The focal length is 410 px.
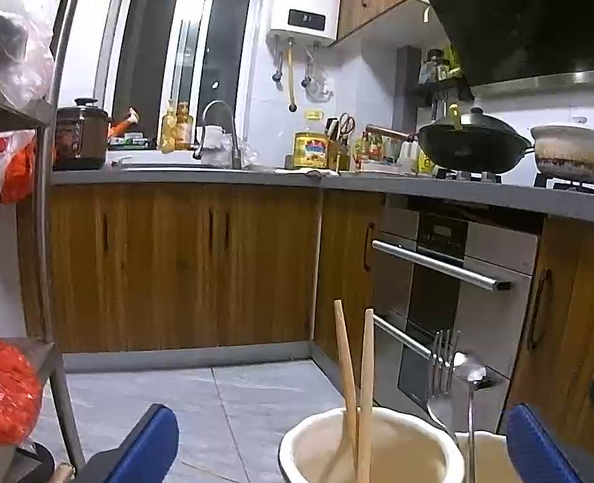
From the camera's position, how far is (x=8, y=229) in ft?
3.954

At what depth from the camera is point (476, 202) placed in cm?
76.9

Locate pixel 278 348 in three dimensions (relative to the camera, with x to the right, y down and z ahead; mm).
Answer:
(-82, 442, 1661)

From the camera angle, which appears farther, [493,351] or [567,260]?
[493,351]

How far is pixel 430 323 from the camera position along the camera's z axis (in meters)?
0.940

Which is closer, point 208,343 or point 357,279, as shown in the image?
point 357,279

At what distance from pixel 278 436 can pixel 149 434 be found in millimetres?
1198

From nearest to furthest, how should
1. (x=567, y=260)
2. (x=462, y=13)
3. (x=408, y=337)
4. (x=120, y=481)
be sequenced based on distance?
(x=120, y=481), (x=567, y=260), (x=408, y=337), (x=462, y=13)

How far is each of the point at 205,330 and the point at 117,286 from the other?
1.282ft

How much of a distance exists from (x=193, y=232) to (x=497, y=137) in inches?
42.62

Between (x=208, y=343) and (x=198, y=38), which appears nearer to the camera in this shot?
(x=208, y=343)

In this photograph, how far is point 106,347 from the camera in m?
1.440

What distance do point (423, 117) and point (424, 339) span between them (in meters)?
1.216

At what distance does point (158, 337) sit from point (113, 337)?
18.1 cm

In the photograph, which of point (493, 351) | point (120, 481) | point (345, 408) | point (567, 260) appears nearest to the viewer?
point (120, 481)

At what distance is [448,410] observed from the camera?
237 mm

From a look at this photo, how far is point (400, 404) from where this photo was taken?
1.048 metres

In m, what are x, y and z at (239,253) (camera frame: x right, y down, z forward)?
(-0.219, 0.043, 1.556)

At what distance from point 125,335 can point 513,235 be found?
136.6 centimetres

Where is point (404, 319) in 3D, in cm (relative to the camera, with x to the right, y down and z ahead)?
(28.7, 20.6, 105.5)

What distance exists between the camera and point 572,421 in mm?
522

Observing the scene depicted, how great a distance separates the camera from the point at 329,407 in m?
1.337

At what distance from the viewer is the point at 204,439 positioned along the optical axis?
3.674 ft
